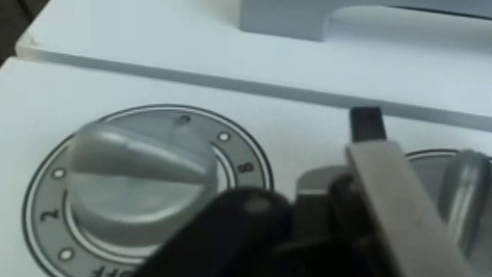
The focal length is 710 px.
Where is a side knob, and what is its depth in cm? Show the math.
Location: (142, 171)
Endpoints: (67, 185), (218, 180)
Size in pixels = √((218 − 67)² + (185 − 180)²) = 151 px
Actual size ≈ 3.3 cm
Depth = focal length × actual size ÷ size in pixels = 710 × 3.3 ÷ 151 = 15.5 cm
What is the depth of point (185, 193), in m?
0.157
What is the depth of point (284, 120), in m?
0.187
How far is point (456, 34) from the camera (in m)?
0.214
